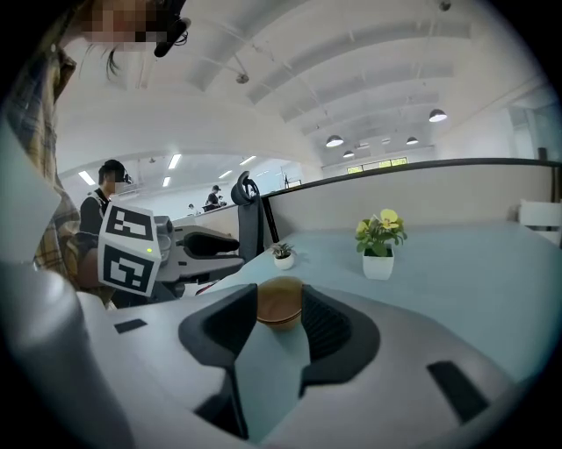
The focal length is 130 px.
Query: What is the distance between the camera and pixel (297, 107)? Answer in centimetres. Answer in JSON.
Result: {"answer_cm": 313.3}
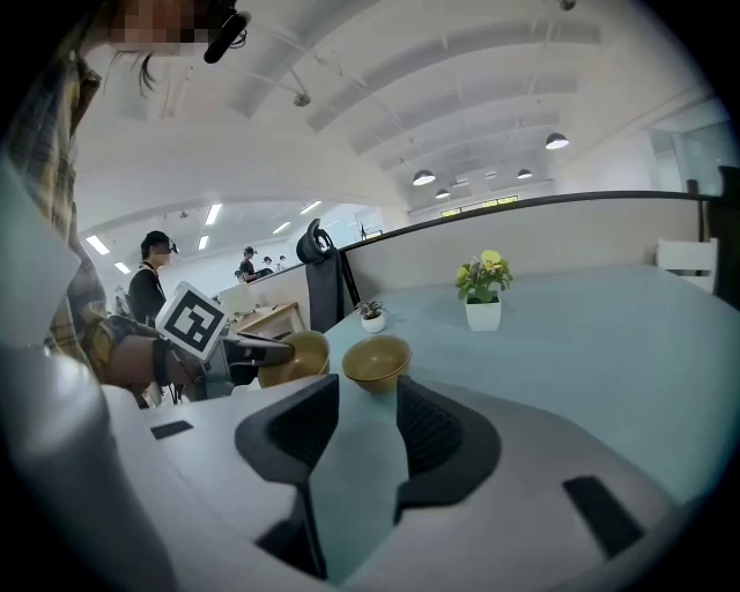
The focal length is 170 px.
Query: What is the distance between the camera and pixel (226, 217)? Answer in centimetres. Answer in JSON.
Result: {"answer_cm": 346.7}
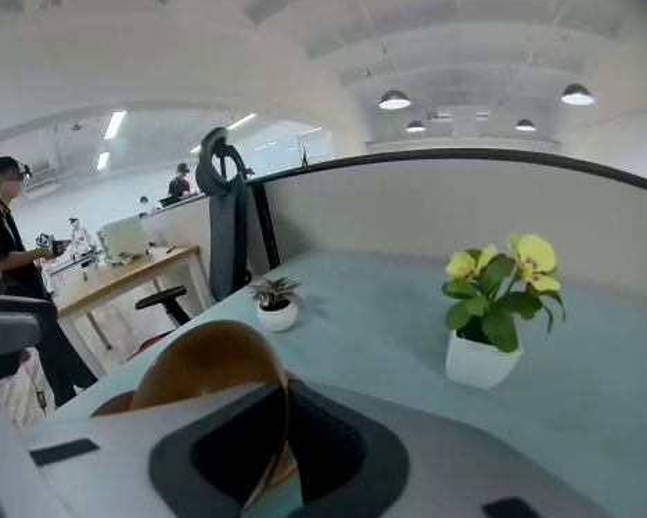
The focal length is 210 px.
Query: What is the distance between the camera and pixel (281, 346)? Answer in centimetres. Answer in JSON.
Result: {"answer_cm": 27.5}
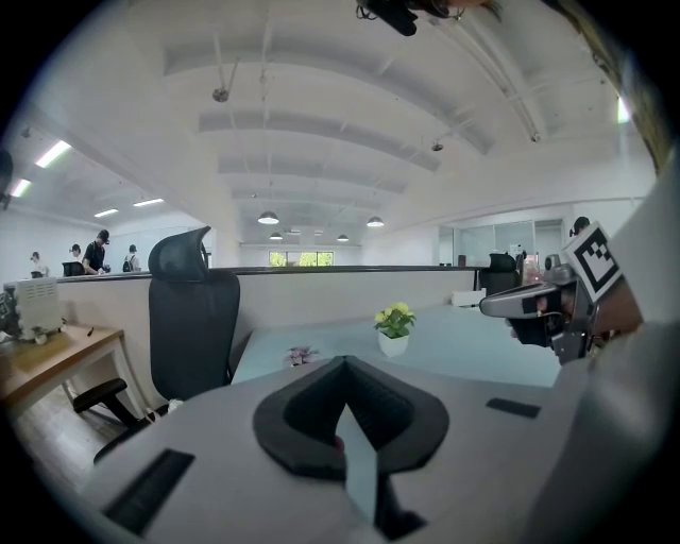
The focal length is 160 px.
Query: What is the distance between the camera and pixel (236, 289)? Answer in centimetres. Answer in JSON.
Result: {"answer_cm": 37.2}
